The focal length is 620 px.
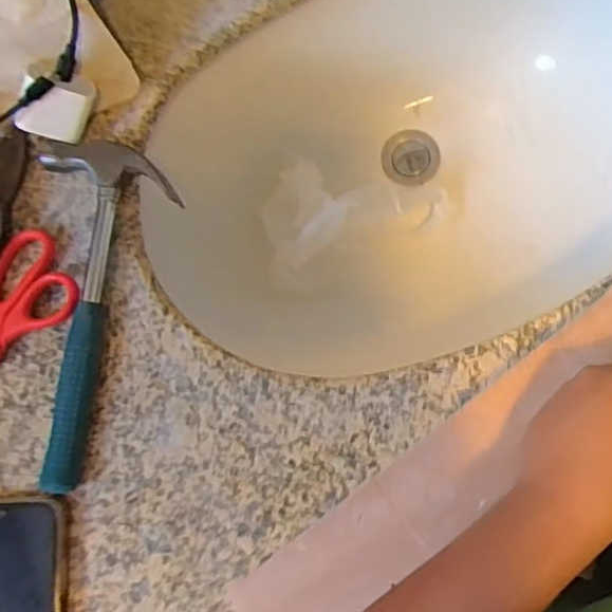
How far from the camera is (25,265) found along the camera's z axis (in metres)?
0.52

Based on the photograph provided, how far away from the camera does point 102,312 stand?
1.624 feet

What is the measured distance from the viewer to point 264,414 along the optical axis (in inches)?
18.02

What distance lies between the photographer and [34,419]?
50.2cm

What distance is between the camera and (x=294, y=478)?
0.45 m

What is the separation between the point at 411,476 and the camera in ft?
1.33

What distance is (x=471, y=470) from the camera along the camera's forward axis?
396 millimetres

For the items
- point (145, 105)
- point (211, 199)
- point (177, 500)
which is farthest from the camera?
point (211, 199)

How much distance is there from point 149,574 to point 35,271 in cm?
23.6

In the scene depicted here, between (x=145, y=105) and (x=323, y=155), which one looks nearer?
(x=145, y=105)

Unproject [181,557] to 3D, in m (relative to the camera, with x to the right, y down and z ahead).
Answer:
(-0.078, 0.174, 0.459)

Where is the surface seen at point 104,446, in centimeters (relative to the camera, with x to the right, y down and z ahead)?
(-13.5, 10.0, 48.5)

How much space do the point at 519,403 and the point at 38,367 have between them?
0.35m

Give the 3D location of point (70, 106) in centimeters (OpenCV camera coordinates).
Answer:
(-16.0, -14.5, 48.7)

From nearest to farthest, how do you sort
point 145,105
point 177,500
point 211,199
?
point 177,500 → point 145,105 → point 211,199

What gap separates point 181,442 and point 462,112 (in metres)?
0.43

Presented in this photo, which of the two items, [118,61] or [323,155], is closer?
[118,61]

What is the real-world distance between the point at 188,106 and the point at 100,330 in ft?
0.72

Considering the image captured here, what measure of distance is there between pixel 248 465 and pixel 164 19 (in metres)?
0.36

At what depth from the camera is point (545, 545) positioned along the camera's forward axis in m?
0.29

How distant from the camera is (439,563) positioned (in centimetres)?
32.5

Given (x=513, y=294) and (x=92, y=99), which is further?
(x=513, y=294)

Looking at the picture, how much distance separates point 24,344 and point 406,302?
31.5 centimetres
